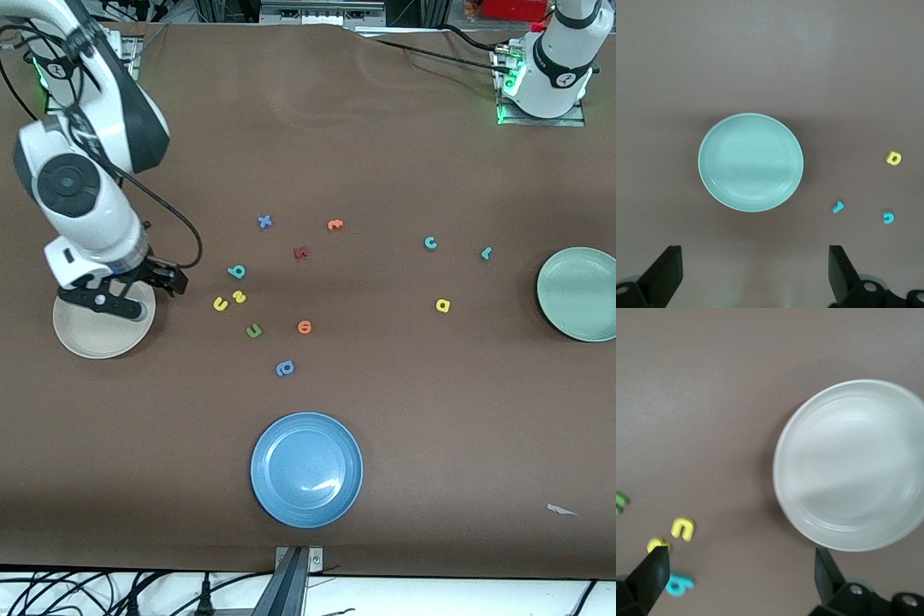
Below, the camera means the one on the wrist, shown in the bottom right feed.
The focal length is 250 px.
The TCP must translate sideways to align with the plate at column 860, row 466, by 134 millimeters right.
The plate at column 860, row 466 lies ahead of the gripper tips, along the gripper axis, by 142 millimeters.
